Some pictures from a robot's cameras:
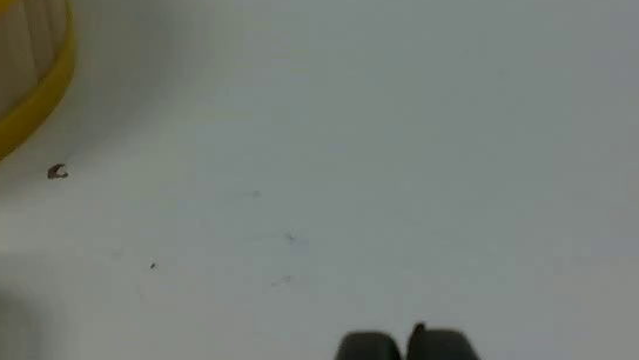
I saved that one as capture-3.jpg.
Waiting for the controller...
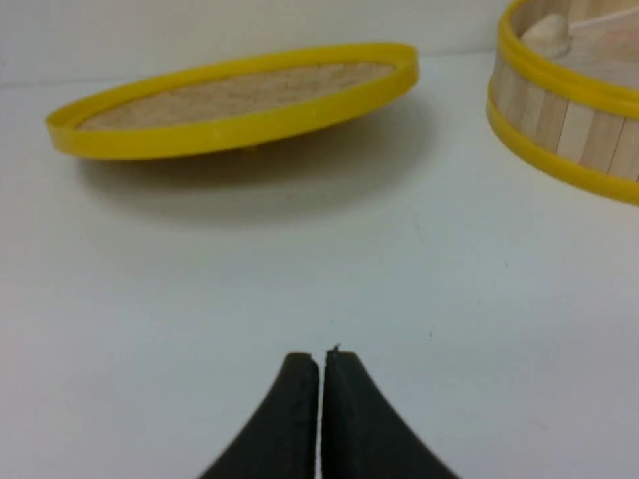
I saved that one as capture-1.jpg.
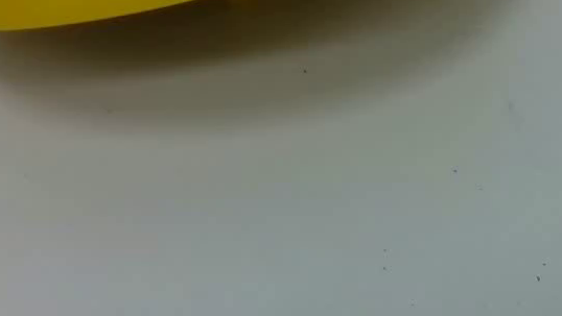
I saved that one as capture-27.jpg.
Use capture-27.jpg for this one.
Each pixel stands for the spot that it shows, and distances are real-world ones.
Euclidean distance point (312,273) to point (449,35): 14.3cm
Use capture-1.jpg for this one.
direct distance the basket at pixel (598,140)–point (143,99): 34.3cm
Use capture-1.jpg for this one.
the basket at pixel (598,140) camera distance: 36.9cm
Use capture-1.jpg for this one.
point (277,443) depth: 8.1cm
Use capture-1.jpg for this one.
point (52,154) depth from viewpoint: 45.3cm
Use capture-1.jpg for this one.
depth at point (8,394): 27.7cm
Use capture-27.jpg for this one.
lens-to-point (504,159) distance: 33.5cm
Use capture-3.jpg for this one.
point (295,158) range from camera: 41.4cm
